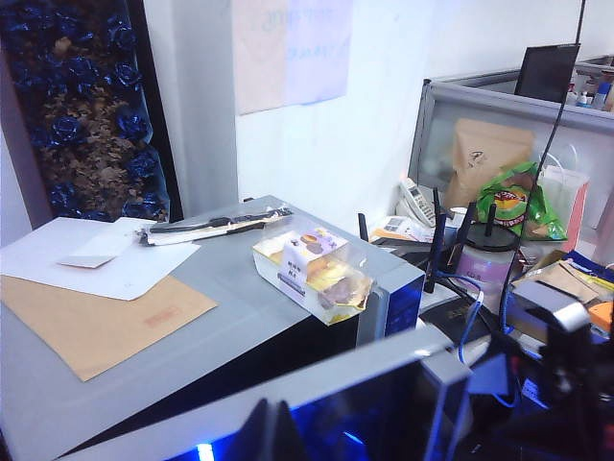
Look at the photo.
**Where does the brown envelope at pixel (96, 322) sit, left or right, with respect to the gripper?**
Left.

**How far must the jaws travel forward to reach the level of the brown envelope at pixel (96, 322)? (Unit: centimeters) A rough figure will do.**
27 centimeters.

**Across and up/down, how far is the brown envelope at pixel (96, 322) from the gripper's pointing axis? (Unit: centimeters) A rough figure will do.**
Left: 21 centimeters and down: 21 centimeters.

